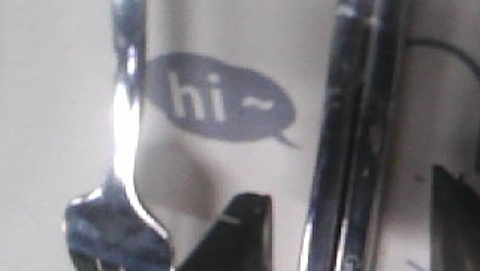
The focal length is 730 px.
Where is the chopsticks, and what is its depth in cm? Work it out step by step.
Position in the image: (368, 33)
Edges: (333, 33), (401, 42)
Apparent span = sqrt((401 - 333)^2 + (42 - 33)^2) = 69 px
Real span: about 1.2 cm
Distance = focal length * real span / apparent span = 730 * 1.2 / 69 = 12.7 cm
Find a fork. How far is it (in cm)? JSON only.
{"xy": [121, 3], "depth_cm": 13.4}
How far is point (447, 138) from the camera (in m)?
0.128
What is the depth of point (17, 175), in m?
0.166
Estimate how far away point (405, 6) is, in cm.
11.9
